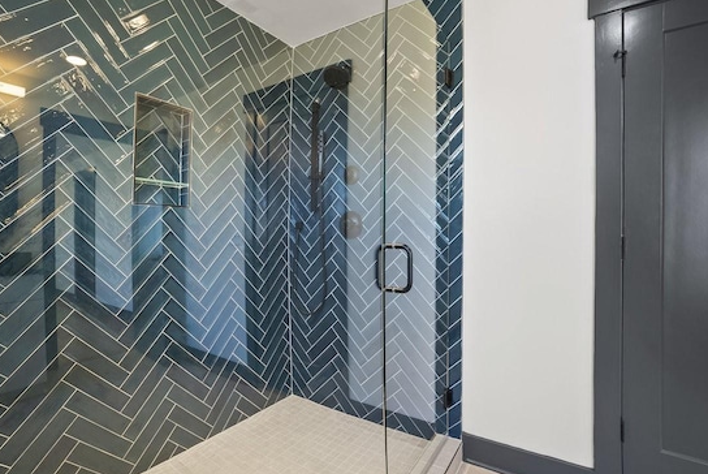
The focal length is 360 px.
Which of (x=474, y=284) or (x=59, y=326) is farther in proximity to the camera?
(x=474, y=284)

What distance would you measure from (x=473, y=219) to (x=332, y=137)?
91 cm

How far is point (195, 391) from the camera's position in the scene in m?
1.90

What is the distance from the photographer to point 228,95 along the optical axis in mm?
2059

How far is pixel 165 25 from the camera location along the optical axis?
1741 millimetres

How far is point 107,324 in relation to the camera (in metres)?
1.55

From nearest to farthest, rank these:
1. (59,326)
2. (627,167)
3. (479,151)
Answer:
(59,326) → (627,167) → (479,151)

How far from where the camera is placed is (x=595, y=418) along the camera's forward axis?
1.69 m

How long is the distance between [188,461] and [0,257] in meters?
1.27

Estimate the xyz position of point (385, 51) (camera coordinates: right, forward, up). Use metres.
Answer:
(0.15, 1.81, 0.93)

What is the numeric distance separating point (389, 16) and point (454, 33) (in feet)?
1.48

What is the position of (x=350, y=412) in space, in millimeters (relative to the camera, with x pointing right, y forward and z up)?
(-26, 2024, -975)

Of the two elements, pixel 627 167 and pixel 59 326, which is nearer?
pixel 59 326

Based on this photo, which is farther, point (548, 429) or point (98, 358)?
point (548, 429)

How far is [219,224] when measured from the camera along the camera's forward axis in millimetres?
2046

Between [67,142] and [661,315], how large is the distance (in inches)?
101

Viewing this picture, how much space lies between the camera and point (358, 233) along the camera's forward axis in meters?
1.93

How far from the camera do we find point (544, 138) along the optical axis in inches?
71.9

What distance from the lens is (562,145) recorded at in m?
1.79

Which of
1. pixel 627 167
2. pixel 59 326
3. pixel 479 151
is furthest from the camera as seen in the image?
pixel 479 151

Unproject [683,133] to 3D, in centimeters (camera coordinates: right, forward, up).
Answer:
(133, 156, 42)

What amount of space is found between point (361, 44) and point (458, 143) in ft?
2.51

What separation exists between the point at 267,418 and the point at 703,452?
2.02 metres
